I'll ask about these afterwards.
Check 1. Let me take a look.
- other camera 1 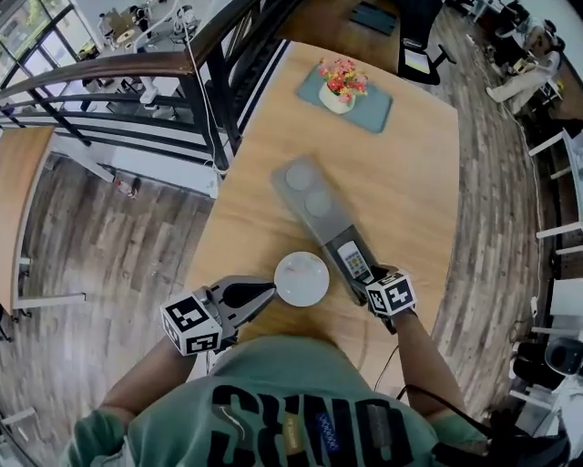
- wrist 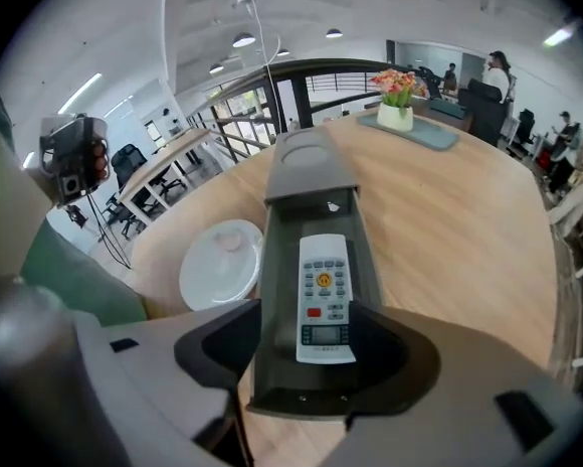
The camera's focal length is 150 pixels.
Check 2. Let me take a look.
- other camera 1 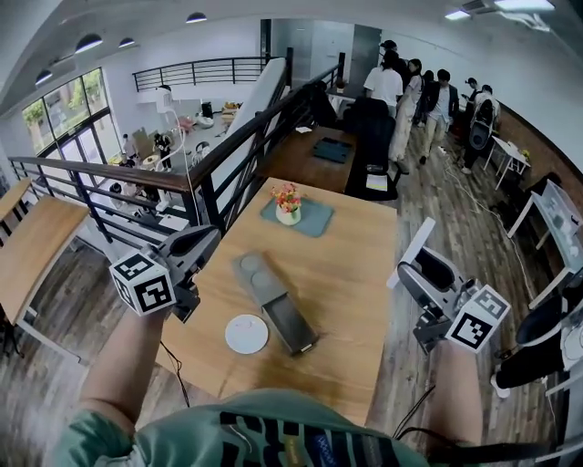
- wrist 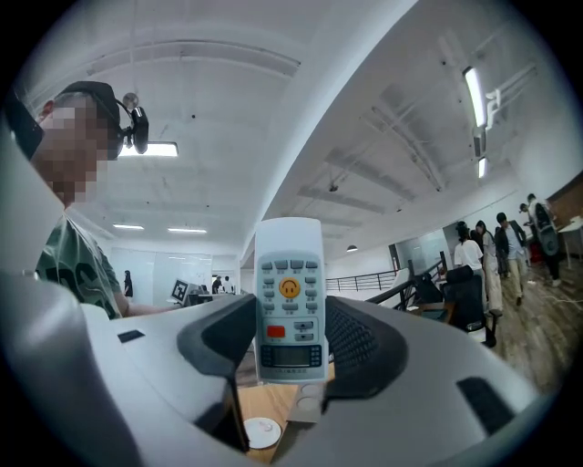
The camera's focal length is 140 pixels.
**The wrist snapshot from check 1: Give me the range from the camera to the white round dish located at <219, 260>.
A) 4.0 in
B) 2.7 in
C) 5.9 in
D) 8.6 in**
D)

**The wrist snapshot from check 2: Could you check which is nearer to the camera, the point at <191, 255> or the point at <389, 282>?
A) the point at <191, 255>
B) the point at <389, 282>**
A)

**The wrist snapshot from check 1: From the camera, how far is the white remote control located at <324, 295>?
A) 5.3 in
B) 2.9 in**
A)

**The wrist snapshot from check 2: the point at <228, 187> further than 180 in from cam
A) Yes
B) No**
B)

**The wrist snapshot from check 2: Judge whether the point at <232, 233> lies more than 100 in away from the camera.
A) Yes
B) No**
A)

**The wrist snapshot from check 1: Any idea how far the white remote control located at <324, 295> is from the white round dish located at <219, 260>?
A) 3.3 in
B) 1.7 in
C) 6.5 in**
C)

